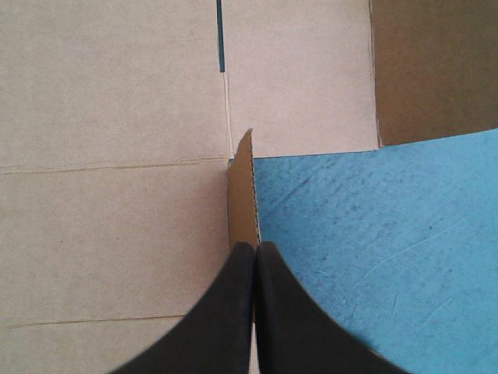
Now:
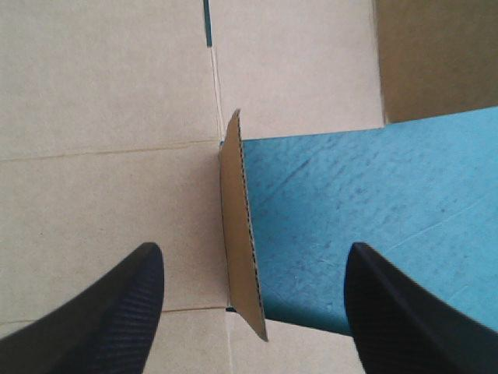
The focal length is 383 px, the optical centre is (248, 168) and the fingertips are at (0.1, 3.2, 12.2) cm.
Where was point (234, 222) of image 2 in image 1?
[242, 230]
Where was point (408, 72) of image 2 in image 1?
[401, 99]
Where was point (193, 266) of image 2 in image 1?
[200, 274]
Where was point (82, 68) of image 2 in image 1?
[106, 89]
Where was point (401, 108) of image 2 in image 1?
[394, 132]
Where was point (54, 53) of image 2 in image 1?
[80, 74]
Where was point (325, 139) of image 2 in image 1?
[325, 159]
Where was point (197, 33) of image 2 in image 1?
[211, 59]
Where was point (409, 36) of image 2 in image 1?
[403, 66]
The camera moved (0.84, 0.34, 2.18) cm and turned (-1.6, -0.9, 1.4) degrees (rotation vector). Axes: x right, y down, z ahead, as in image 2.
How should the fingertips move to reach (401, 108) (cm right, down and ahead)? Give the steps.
Same point in image 1: (394, 132)
Lens distortion: small
Corrected for the turn = (394, 132) rotated by (1.6, 0.9, -1.4) degrees = (400, 117)
Shift in y = 117 - 108 = 9 px, too small to triangulate
Estimated depth ~ 23.1 cm
Right of the camera = (x - centre x) * depth / focal length = (401 - 248) * 23.1 / 383 = 9.2 cm
Down from the camera = (y - centre y) * depth / focal length = (108 - 168) * 23.1 / 383 = -3.6 cm
From the fingertips = (right, down, depth) - fingertips = (9.2, -3.6, 23.1) - (0.1, 3.2, 12.2) = (9.1, -6.8, 10.9) cm
If I closed now, would that point be between the fingertips? no
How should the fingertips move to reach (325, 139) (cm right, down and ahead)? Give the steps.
Same point in image 1: (325, 159)
Lens distortion: small
Corrected for the turn = (325, 159) rotated by (1.6, 0.9, -1.4) degrees = (331, 146)
Shift in y = 146 - 139 = 7 px, too small to triangulate
Estimated depth ~ 24.1 cm
Right of the camera = (x - centre x) * depth / focal length = (325 - 248) * 24.1 / 383 = 4.8 cm
Down from the camera = (y - centre y) * depth / focal length = (139 - 168) * 24.1 / 383 = -1.8 cm
From the fingertips = (right, down, depth) - fingertips = (4.8, -1.8, 24.1) - (0.1, 3.2, 12.2) = (4.7, -5.0, 11.9) cm
If I closed now, would that point be between the fingertips? no
